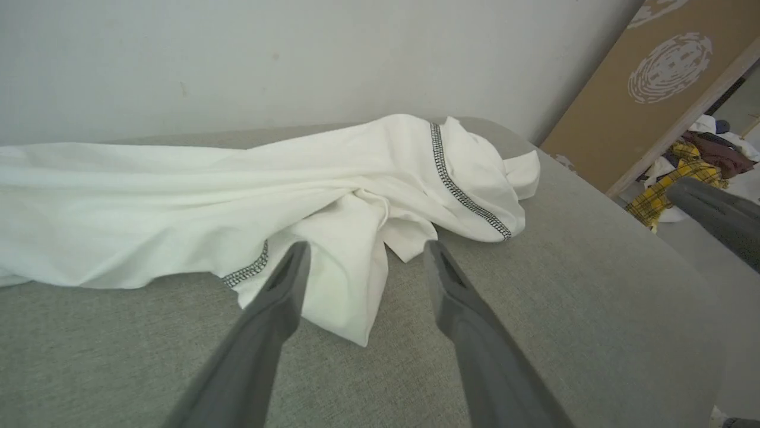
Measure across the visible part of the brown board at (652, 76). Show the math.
True size ≈ 21.7 cm
Opposite edges: (616, 42), (687, 109)
Size in the image = √((687 - 616)² + (109 - 42)²) = 98 px
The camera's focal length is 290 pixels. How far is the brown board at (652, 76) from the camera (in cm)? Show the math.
Depth = focal length · true size / size in the image = 290 · 21.7 / 98 = 64.2 cm
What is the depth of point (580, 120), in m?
0.79
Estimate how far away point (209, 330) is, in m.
0.15
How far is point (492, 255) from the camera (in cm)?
26.5
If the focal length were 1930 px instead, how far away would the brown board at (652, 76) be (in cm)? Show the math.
Depth = focal length · true size / size in the image = 1930 · 21.7 / 98 = 427.4 cm
